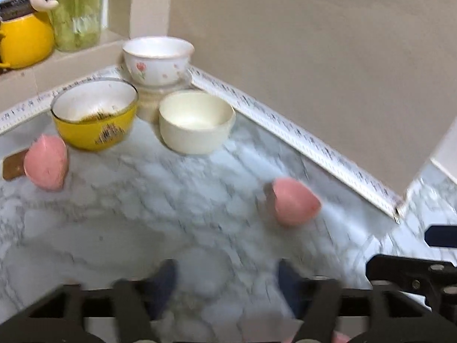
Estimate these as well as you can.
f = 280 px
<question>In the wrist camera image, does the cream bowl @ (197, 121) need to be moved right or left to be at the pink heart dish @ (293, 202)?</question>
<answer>right</answer>
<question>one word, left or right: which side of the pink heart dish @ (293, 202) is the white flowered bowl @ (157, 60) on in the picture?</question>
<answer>left</answer>
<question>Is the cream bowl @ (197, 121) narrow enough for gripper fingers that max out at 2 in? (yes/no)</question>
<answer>no</answer>
